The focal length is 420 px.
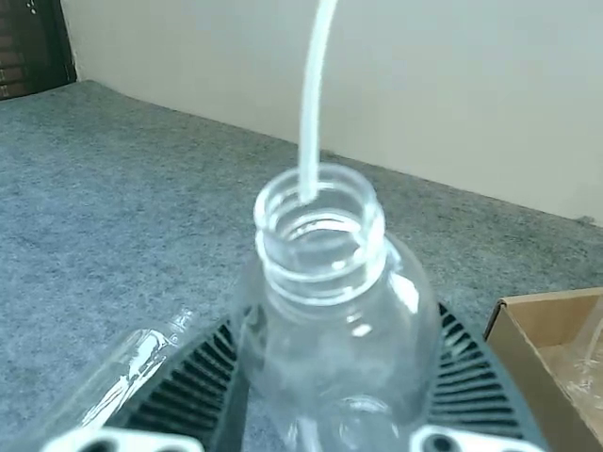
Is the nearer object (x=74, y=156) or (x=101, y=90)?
(x=74, y=156)

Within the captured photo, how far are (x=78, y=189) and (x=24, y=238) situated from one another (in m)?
0.081

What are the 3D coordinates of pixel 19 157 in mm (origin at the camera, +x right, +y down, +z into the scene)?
(-309, -73, 449)

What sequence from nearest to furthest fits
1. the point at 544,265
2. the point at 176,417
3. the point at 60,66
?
the point at 176,417, the point at 544,265, the point at 60,66

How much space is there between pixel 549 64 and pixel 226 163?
1.050 ft

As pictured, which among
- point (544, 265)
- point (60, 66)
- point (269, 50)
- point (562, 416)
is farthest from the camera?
point (60, 66)

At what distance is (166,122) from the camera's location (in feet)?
1.822

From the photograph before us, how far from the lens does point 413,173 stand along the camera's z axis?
18.46 inches

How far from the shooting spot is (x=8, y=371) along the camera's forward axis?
231 mm

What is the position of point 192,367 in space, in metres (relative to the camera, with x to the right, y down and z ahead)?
(-0.028, 0.033, 0.099)

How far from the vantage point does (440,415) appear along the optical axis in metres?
0.090

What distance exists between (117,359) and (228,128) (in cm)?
37.0

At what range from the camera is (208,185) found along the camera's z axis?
0.422 m

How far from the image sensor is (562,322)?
25.4 centimetres

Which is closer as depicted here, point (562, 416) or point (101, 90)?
point (562, 416)

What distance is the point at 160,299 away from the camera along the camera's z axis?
0.285 m

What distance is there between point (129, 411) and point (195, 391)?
0.047 feet

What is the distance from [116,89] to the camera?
0.647m

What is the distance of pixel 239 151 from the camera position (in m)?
0.496

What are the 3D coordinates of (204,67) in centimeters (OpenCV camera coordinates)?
(-13.7, -20.4, 54.5)

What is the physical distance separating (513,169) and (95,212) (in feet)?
1.275

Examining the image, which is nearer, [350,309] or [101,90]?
[350,309]

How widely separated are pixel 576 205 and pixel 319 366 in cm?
39.4
